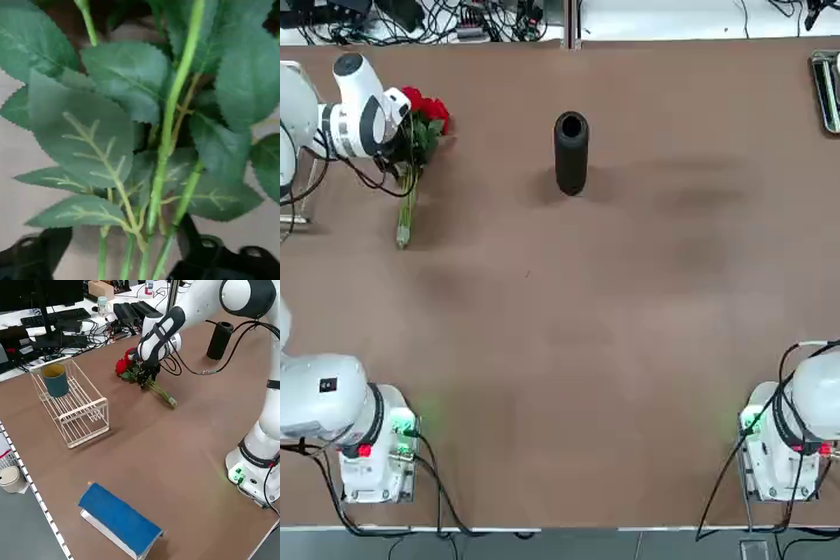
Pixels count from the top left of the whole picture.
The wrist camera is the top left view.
need to line the fingers up with the stems near <156, 197>, which way, left or right?
A) right
B) left
-> A
For this image, determine the depth of the stems near <156, 197>.
A) 0.118 m
B) 0.224 m
-> A
